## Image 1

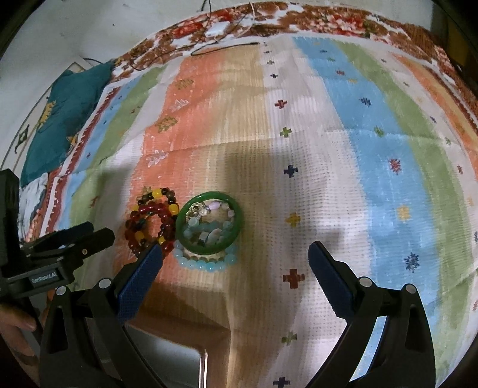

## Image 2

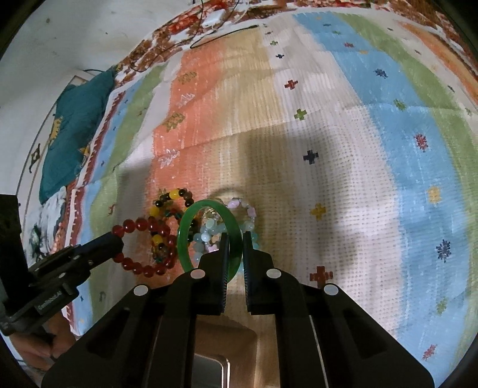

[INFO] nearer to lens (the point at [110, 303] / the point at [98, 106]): the point at [110, 303]
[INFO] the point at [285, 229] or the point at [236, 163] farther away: the point at [236, 163]
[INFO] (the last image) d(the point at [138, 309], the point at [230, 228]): 8 centimeters
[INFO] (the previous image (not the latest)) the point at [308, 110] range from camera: 23 centimeters
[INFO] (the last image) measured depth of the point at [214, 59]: 32 centimeters
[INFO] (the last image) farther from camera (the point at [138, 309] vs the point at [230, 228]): the point at [230, 228]
